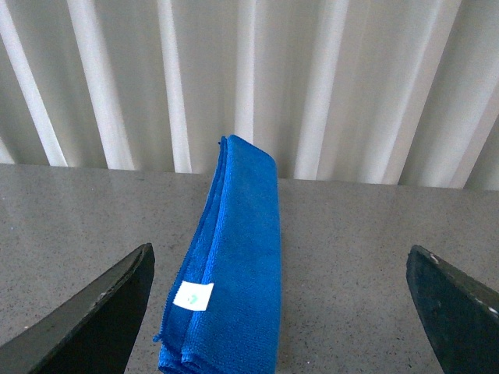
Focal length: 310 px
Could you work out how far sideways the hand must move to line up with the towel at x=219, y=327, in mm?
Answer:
32 mm left
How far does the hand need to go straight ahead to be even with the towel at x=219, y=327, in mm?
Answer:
80 mm
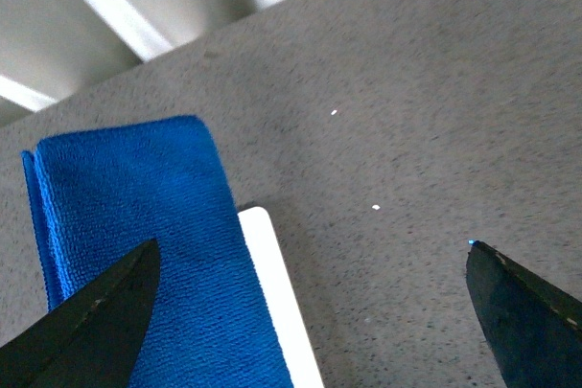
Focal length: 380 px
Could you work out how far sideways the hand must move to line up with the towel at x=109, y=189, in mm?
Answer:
90 mm left
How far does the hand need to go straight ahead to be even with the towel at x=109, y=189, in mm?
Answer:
83 mm
